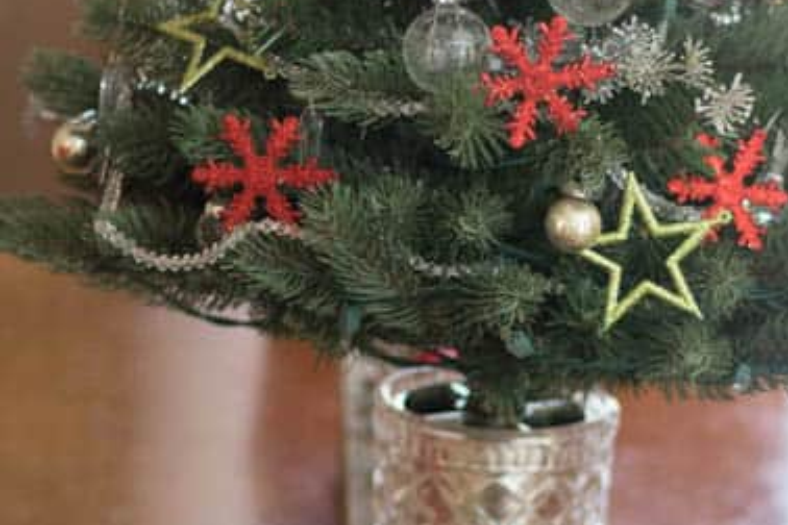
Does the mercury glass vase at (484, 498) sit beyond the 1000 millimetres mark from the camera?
Yes
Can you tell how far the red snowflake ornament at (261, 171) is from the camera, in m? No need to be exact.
About 1.75 metres
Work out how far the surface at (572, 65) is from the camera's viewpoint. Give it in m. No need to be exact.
About 1.69 metres
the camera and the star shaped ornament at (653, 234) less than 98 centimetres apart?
No
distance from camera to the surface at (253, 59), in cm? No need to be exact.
About 179 centimetres
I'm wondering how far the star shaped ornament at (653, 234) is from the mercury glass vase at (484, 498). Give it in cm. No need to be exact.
About 22 centimetres
